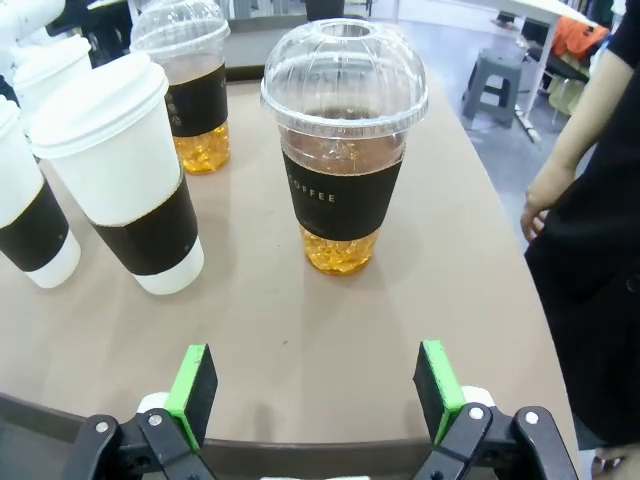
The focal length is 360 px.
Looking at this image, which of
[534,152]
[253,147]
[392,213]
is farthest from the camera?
[534,152]

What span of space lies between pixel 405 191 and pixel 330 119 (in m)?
0.199

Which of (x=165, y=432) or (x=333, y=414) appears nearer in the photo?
(x=165, y=432)

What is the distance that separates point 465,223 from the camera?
31.7cm

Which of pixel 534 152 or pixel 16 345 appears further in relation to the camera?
pixel 534 152

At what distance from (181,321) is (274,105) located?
6.87 inches

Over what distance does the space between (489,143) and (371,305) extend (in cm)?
196.1

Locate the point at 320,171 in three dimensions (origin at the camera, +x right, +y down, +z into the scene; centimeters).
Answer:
(0.0, -4.1, 19.1)

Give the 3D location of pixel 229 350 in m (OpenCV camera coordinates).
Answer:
(-0.064, 0.072, 0.243)

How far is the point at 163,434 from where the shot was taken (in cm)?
8.1

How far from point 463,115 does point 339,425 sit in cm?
225.4

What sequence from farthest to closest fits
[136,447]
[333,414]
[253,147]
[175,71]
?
[253,147] > [175,71] > [333,414] > [136,447]

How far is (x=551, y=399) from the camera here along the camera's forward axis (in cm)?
21.0

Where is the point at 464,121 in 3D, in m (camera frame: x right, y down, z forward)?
(0.880, -0.781, 2.015)

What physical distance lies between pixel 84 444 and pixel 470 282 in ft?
0.905

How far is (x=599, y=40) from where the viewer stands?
1605 millimetres

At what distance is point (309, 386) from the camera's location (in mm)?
227

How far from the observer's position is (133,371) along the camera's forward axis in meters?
0.230

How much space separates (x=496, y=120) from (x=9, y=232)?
2.422m

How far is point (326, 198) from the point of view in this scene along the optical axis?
8.14 inches

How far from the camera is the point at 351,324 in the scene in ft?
0.841

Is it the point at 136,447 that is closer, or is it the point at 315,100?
the point at 136,447

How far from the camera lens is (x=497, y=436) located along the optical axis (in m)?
0.083
